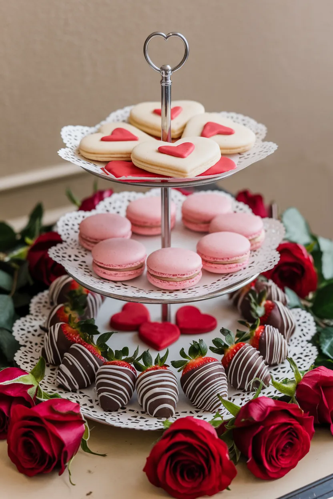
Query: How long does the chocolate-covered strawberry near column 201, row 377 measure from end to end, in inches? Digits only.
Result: 2.2
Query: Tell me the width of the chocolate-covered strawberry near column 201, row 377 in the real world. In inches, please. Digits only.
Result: 1.4
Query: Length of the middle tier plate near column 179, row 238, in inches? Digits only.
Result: 7.8
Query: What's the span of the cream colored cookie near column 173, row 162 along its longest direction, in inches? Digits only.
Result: 2.6
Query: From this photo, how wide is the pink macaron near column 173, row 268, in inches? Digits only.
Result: 1.7
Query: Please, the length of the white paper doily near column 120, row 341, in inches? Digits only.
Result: 10.3
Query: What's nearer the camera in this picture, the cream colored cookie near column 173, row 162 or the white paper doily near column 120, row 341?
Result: cream colored cookie
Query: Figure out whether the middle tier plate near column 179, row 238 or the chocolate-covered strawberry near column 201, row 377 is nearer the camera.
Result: chocolate-covered strawberry
